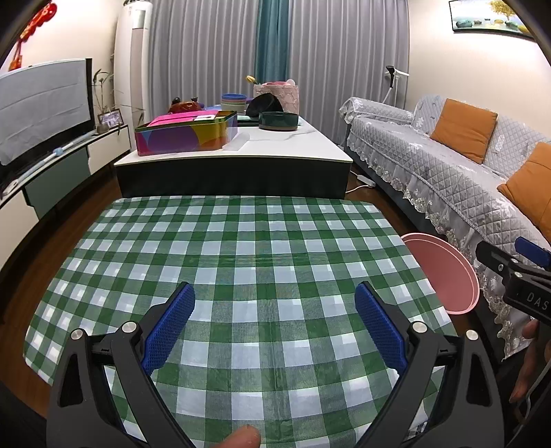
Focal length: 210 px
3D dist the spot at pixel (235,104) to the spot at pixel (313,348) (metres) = 0.942
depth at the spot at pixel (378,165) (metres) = 1.203
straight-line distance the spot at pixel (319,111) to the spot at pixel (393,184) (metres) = 1.422
